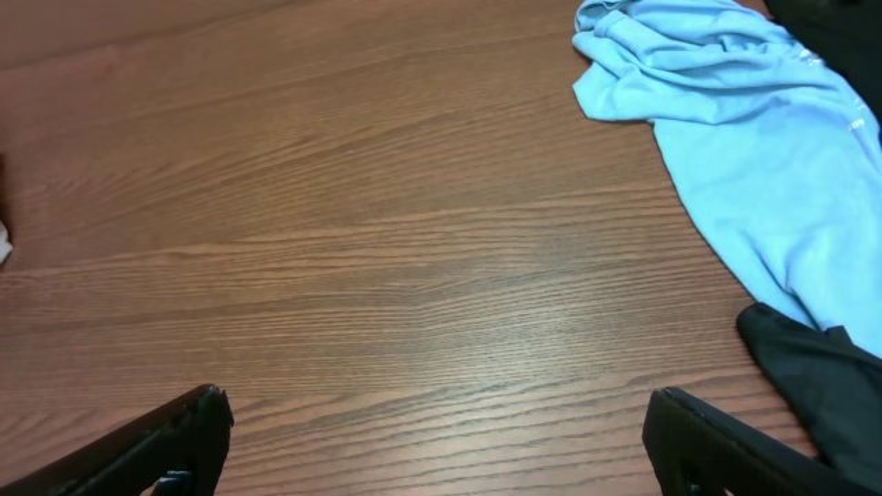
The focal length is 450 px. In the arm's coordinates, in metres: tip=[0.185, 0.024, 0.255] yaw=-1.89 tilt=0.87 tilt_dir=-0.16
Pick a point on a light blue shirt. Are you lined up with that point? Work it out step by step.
Light blue shirt: at (766, 128)
Spot straight below the gripper: (506, 437)
Gap right in the image ≈ 0.236 m
Gap up in the image ≈ 0.241 m
Image right, in the arm's axes = (cos(yaw), sin(yaw)) = (cos(-1.89), sin(-1.89)) = (-0.314, -0.949)
Image up, in the arm's axes = (-sin(yaw), cos(yaw)) = (0.949, -0.314)
Move = gap right · image right + gap up · image up = 0.236 · (-0.314, -0.949) + 0.241 · (0.949, -0.314) = (0.155, -0.300) m
Goal = tip + move = (0.185, 0.024) + (0.155, -0.300) = (0.340, -0.276) m
Length of the move = √(0.155² + (-0.300)²) = 0.338 m
Lined up (within 0.02 m)? 0.338 ≥ 0.02, so no
